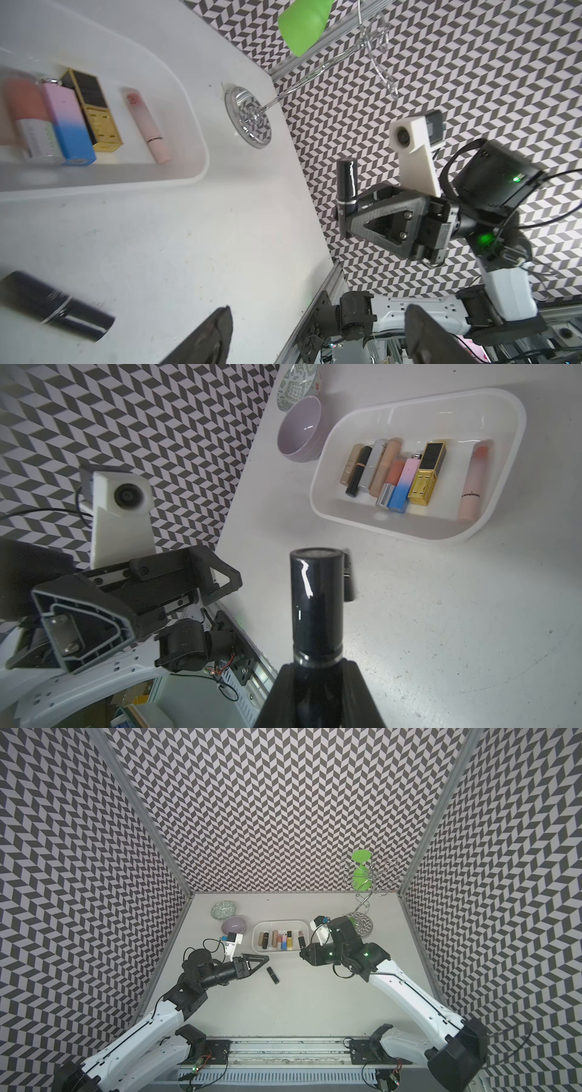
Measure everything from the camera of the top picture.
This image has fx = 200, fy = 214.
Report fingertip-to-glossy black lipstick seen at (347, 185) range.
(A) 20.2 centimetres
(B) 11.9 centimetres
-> (B)
